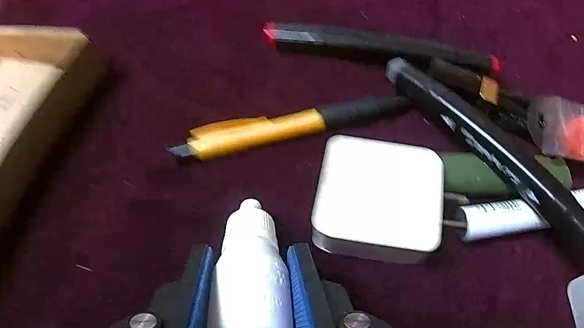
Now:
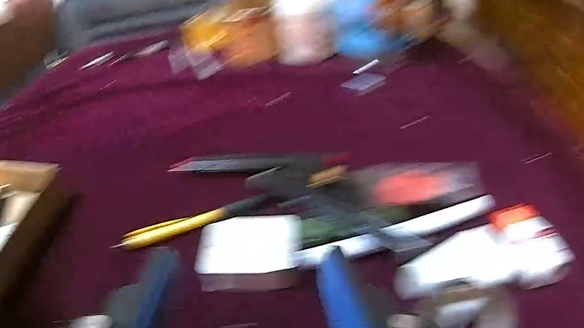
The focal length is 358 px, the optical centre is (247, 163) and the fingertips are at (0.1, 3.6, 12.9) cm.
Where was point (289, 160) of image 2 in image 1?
[419, 51]
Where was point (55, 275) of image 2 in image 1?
[81, 180]
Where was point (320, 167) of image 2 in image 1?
[474, 76]
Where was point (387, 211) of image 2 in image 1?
[561, 166]
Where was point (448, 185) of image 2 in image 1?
out of view
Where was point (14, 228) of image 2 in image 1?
[32, 112]
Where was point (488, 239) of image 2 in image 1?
out of view
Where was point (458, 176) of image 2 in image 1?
out of view
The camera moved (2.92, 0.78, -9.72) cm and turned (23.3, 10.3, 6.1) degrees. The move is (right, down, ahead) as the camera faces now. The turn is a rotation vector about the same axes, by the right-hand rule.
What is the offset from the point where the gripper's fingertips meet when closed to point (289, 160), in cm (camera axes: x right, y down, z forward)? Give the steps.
Match in image 1: (419, 51)
Lens distortion: too large to triangulate
Depth ≈ 30.4 cm
Right of the camera = (x - centre x) · depth / focal length = (289 - 247) · 30.4 / 358 = 3.6 cm
Down from the camera = (y - centre y) · depth / focal length = (160 - 163) · 30.4 / 358 = -0.3 cm
Offset = (right, down, depth) - fingertips = (3.6, -0.3, 30.4) - (0.1, 3.6, 12.9) = (3.5, -3.9, 17.5) cm
If I closed now, would that point be between the fingertips? no
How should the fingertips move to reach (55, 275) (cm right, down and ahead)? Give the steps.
Match in image 1: (81, 180)
Lens distortion: too large to triangulate
Depth ≈ 25.1 cm
Right of the camera ≈ -15.7 cm
Down from the camera ≈ 9.2 cm
Offset = (right, down, depth) - fingertips = (-15.7, 9.2, 25.1) - (0.1, 3.6, 12.9) = (-15.8, 5.6, 12.2) cm
If I closed now, would that point be between the fingertips? no
